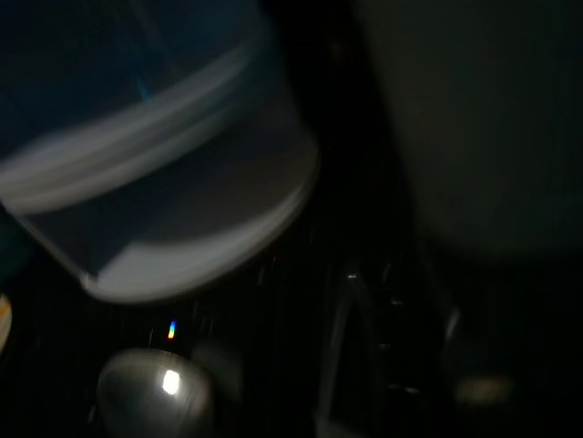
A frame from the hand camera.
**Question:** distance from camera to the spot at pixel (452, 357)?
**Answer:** 4.0 inches

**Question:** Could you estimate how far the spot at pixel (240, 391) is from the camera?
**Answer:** 3.6 inches

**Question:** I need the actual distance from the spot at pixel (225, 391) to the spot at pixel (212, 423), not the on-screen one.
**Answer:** 0.3 inches

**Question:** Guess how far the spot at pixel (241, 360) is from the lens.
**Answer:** 4.0 inches

